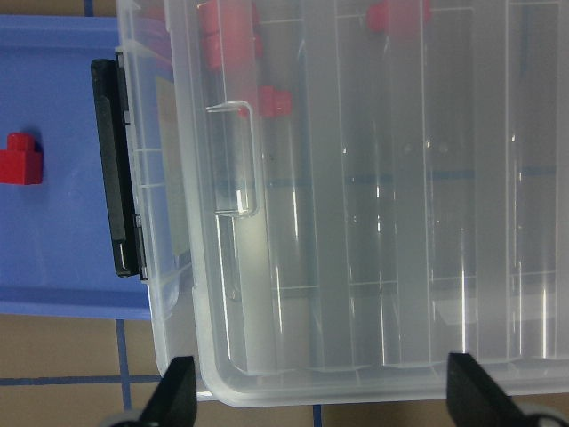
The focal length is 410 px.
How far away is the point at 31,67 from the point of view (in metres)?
0.468

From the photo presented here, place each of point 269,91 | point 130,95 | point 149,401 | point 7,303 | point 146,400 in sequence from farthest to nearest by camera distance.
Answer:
point 146,400 > point 7,303 > point 269,91 > point 130,95 > point 149,401

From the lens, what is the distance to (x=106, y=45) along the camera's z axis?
0.453 m

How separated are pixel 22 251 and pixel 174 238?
0.265m

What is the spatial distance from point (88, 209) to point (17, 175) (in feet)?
0.263

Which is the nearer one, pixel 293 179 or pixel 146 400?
pixel 293 179

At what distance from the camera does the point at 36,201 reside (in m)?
0.489

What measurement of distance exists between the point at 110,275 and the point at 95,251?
0.111ft

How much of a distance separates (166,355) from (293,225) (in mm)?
209

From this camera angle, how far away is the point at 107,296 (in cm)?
49.5

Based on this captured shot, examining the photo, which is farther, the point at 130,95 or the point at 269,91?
the point at 269,91

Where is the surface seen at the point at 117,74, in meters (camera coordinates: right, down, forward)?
(-0.129, -0.108, 0.316)

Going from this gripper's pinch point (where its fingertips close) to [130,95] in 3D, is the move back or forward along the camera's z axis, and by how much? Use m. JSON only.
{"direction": "forward", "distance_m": 0.148}

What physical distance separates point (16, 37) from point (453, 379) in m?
0.537

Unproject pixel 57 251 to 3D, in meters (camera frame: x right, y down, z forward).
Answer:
(-0.276, 0.043, 0.496)

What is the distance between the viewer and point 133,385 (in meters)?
0.519

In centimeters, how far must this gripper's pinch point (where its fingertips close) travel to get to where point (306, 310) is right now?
34.1

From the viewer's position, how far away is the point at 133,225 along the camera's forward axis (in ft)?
1.117

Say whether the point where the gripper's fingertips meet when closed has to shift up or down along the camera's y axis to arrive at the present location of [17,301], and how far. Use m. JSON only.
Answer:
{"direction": "down", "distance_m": 0.044}

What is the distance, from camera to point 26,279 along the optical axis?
0.501 metres

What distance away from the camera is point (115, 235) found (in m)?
0.343

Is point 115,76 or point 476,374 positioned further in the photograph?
point 115,76

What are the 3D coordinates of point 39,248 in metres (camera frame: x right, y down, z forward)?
(-0.298, 0.040, 0.496)

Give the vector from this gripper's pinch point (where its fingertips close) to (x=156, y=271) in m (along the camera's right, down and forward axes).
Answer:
(-0.115, -0.013, 0.167)

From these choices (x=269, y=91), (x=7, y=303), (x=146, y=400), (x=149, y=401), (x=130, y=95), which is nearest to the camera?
(x=149, y=401)

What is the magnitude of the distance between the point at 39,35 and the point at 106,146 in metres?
0.221

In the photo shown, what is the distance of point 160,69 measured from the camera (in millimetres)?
340
